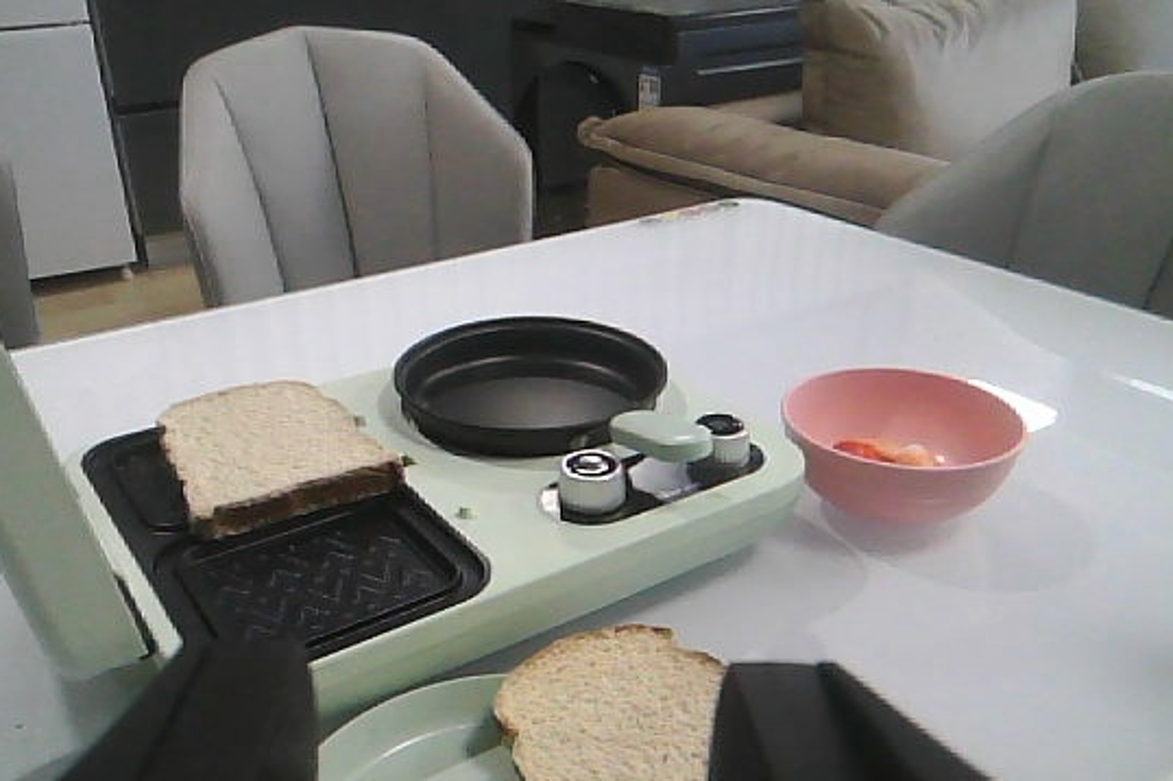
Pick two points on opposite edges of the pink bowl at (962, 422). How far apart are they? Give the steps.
Real span ≈ 12.1 cm
Edge pixels: (799, 446), (1021, 446)
Span in the image = 1021 − 799 = 222 px
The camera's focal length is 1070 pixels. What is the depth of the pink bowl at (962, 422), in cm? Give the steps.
Depth = focal length × real span ÷ span in the image = 1070 × 12.1 ÷ 222 = 58.3 cm
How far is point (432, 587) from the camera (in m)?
0.48
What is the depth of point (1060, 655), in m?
0.52
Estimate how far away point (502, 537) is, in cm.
51.2
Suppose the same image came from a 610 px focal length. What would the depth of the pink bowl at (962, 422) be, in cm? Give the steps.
Depth = focal length × real span ÷ span in the image = 610 × 12.1 ÷ 222 = 33.2 cm
